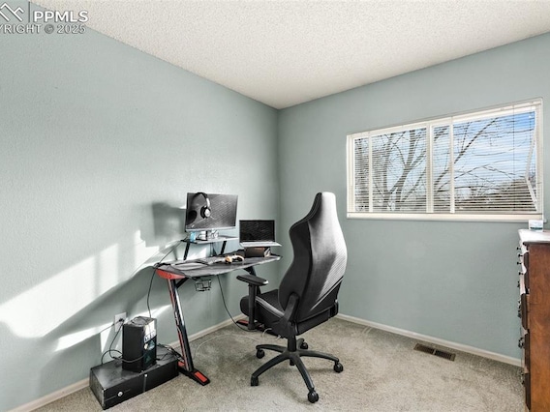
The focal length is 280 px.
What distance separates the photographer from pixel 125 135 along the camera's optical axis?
2325 millimetres

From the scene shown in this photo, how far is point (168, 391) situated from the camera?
78.0 inches

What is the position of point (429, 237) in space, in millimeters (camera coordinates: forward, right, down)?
(2691, 1498, 305)

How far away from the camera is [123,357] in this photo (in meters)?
2.05

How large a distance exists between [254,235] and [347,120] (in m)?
1.71

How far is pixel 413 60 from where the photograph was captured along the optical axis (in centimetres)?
257

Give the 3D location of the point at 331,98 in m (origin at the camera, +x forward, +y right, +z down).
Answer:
(3.37, 0.69, -1.31)

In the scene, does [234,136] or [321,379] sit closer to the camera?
[321,379]

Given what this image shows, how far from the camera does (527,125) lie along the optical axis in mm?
2278

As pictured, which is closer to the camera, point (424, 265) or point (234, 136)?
point (424, 265)

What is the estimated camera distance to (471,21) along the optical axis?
2.02m

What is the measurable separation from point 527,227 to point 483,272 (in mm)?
488

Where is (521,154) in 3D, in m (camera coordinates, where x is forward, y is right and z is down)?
(2.30, 2.05, -0.43)

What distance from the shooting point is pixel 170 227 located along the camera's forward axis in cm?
262

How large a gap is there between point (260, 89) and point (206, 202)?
5.10 ft

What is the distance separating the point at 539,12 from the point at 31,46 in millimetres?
3466

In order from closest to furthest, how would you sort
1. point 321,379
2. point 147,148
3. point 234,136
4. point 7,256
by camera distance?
point 7,256, point 321,379, point 147,148, point 234,136

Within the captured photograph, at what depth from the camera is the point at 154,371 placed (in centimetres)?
201

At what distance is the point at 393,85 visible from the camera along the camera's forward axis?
2.90 m

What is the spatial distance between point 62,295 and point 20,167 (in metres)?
0.90

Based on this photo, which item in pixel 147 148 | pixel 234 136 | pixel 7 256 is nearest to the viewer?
pixel 7 256

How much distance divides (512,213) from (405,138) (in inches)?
45.3
